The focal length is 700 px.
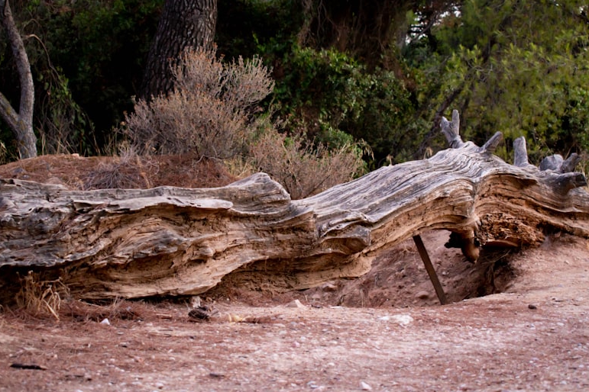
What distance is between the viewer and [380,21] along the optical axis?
1451 cm

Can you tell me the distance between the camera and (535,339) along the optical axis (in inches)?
185

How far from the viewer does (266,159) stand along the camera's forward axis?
9.12 m

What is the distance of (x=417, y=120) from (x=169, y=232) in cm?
1069

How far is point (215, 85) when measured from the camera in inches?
367

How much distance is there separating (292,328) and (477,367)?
1.27m

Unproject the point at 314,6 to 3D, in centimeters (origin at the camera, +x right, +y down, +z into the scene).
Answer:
(38, -369, 1380)

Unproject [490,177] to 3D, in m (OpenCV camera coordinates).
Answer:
(1.95, -0.19, 7.08)

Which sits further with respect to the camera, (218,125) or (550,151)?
(550,151)

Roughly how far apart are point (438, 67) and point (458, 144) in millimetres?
7858

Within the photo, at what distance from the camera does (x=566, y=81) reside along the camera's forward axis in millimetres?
12736

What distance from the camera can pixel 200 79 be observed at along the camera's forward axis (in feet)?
30.5

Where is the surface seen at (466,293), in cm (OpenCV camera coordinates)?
(187, 106, 771)

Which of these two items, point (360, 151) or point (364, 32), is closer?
point (360, 151)

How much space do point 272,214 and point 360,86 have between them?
27.8 ft

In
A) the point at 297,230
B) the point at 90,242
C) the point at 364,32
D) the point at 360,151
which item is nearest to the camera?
the point at 90,242

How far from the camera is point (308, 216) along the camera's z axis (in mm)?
5712

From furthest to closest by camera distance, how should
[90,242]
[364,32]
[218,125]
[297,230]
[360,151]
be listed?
[364,32]
[360,151]
[218,125]
[297,230]
[90,242]

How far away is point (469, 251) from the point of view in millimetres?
7181

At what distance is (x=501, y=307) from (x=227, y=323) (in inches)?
91.5

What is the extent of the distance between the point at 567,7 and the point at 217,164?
8.35 m

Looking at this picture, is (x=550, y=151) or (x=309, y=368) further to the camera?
(x=550, y=151)

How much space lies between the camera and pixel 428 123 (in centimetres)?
1497
